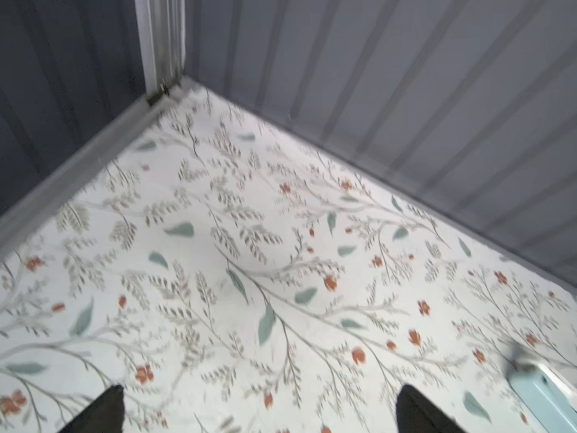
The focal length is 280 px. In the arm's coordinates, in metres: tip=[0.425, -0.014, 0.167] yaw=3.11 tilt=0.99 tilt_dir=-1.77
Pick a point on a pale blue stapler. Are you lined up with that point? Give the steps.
Pale blue stapler: at (569, 417)
Spot straight below the gripper: (208, 407)
Gap right in the picture: about 0.347 m
Gap up in the picture: about -0.010 m
Picture right, in the arm's axes = (cos(yaw), sin(yaw)) = (cos(3.11), sin(3.11)) = (-1.000, 0.032)
Picture up, in the arm's axes = (-sin(yaw), cos(yaw)) = (-0.032, -1.000)
Move = gap right * picture right + gap up * picture up = 0.347 * (-1.000, 0.032) + (-0.010) * (-0.032, -1.000) = (-0.347, 0.021) m
New position = tip + move = (0.425, -0.014) + (-0.347, 0.021) = (0.078, 0.007) m
Length of the move = sqrt((-0.347)^2 + 0.021^2) = 0.348 m
Lined up (within 0.02 m)? 0.348 >= 0.02, so no
